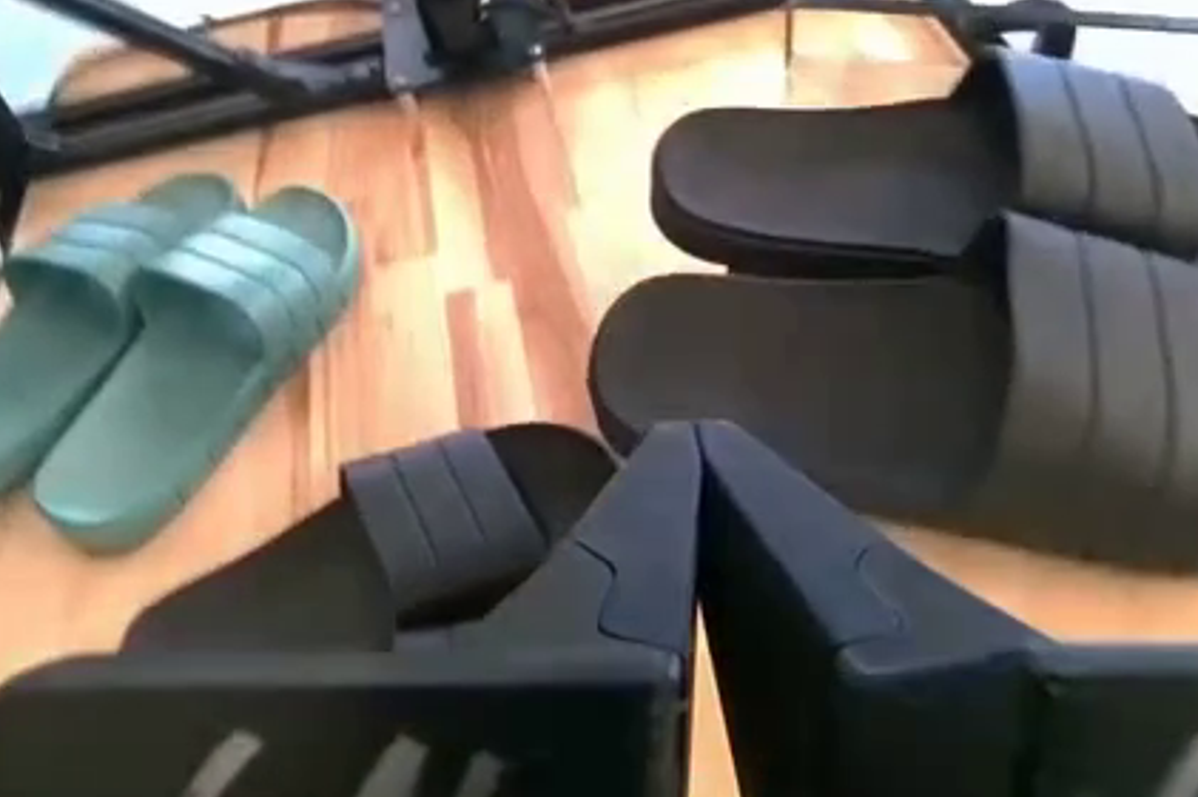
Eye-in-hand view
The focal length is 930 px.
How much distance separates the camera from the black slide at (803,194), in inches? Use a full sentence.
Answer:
The camera is separated from the black slide at (803,194) by 14.4 inches.
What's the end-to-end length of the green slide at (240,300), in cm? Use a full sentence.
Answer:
The overall length of the green slide at (240,300) works out to 26.6 centimeters.
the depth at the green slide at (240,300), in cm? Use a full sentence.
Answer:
The green slide at (240,300) has a depth from the camera of 54.2 centimeters.
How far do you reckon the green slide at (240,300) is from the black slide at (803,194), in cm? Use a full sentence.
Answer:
The straight-line distance between the green slide at (240,300) and the black slide at (803,194) is 34.6 centimeters.
